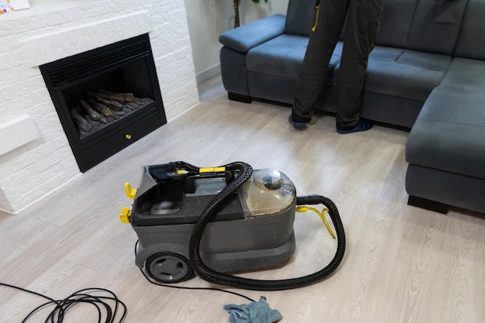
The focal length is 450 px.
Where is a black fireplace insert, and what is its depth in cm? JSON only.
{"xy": [106, 97], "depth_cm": 295.5}
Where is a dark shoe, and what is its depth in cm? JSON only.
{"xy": [357, 127], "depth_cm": 286.8}
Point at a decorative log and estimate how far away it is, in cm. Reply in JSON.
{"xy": [107, 97], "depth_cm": 295.7}
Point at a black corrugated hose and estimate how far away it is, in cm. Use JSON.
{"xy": [259, 283], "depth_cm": 188.5}
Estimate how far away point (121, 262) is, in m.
2.082
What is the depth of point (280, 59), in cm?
297.0
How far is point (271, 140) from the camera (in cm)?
282.5
